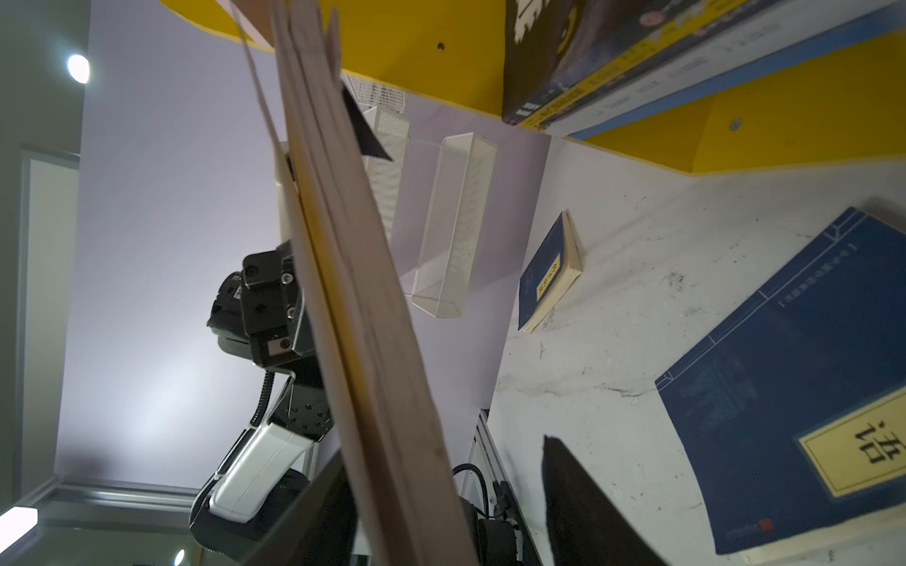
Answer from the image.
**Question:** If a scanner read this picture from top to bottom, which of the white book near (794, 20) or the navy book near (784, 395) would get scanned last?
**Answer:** the navy book

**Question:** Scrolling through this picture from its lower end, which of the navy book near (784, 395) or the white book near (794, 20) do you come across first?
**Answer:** the navy book

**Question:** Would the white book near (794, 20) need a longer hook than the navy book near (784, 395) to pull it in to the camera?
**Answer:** no

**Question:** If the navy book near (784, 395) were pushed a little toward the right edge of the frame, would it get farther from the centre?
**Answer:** yes

